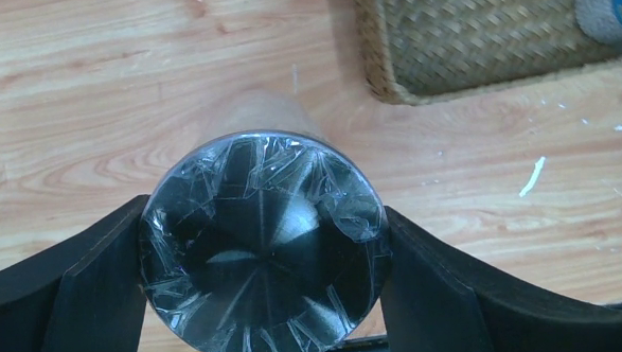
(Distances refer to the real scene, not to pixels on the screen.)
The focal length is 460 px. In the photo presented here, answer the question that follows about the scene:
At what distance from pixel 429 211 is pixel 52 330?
0.319 metres

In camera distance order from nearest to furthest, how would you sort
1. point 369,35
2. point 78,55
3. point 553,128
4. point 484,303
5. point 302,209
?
point 484,303, point 302,209, point 369,35, point 78,55, point 553,128

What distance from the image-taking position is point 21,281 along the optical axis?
0.077m

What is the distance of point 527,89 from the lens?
35.2cm

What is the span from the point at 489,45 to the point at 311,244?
0.922ft

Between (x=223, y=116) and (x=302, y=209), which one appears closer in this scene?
(x=302, y=209)

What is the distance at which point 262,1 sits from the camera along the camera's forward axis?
0.330 meters

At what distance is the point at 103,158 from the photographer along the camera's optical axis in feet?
1.124

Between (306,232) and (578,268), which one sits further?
(578,268)

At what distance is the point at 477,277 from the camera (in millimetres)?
90

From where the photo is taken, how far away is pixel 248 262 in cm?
12.2

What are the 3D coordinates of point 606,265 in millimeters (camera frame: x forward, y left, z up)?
(379, -227, -69)

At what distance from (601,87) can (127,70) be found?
0.354m

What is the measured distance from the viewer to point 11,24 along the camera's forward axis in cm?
32.1

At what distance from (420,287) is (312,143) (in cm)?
4.2

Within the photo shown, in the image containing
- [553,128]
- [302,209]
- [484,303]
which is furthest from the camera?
[553,128]

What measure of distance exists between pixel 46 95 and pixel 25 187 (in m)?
0.075

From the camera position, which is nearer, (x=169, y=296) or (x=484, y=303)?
(x=484, y=303)

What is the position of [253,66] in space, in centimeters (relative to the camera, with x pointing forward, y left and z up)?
(33.7, 4.4, 8.2)

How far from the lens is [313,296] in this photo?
0.126 meters

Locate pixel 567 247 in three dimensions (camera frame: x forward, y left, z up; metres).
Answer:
(0.375, -0.196, -0.055)

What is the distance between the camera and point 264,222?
0.119 metres

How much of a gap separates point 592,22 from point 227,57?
0.843ft
